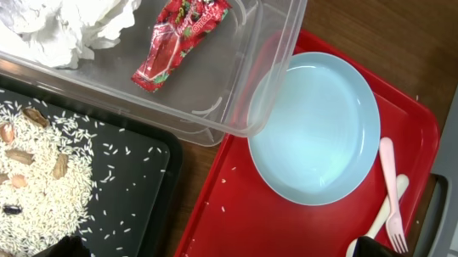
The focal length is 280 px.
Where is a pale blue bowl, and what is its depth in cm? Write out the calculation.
Location: (314, 147)
Endpoints: (286, 197), (354, 68)
Apparent span = sqrt((354 - 286)^2 + (197 - 68)^2) = 146 px
Actual span: about 18.3 cm
Distance from the camera = focal length * actual span / apparent span = 280 * 18.3 / 146 = 35.1 cm
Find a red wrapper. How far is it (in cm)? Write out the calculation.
Location: (189, 17)
Endpoints: (157, 20), (190, 50)
Apparent span = sqrt((190 - 157)^2 + (50 - 20)^2) = 45 px
Actual span: about 4.3 cm
Distance from the camera = focal length * actual span / apparent span = 280 * 4.3 / 45 = 26.8 cm
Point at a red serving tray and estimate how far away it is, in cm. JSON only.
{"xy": [259, 255], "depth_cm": 33.8}
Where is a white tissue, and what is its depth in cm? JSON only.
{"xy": [61, 26], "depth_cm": 25.3}
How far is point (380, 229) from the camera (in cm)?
38.2
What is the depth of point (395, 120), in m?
0.39
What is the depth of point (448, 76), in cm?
41.7
